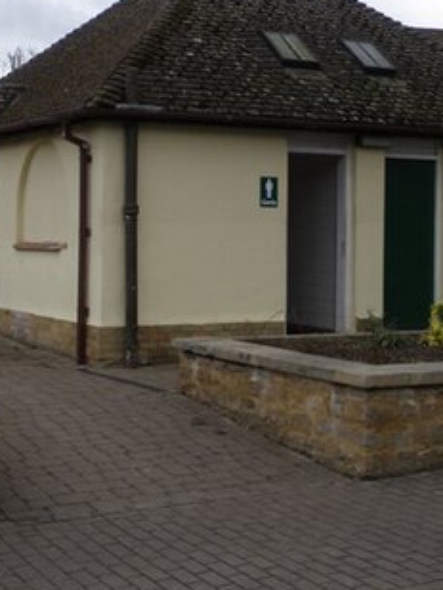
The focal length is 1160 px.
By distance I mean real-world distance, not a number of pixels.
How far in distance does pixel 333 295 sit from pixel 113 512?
8061mm

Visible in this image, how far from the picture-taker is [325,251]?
1532cm

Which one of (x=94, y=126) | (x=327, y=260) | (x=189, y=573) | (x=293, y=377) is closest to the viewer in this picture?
(x=189, y=573)

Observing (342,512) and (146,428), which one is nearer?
(342,512)

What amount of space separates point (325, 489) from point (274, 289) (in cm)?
602

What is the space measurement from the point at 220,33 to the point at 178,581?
994 cm

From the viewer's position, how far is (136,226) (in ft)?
42.3

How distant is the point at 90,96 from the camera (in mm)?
12943

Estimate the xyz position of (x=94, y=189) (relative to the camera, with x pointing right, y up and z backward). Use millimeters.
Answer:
(-1434, 1185, -13007)

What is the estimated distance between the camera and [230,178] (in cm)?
1357

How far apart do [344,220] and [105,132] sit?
137 inches

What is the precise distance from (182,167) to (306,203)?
9.79 ft

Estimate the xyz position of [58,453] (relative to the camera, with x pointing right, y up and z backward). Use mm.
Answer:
(-1206, -1166, -8625)

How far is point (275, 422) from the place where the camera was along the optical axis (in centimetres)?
926

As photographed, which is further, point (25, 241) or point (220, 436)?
point (25, 241)

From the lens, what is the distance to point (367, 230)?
577 inches

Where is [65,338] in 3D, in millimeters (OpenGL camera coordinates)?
(-1845, -518, -13755)

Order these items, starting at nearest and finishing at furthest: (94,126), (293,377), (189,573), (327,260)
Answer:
(189,573)
(293,377)
(94,126)
(327,260)

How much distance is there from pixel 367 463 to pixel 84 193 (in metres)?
5.95

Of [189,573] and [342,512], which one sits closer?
[189,573]

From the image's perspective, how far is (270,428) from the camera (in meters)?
9.34

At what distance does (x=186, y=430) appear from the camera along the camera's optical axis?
31.1 feet

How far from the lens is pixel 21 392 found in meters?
10.8
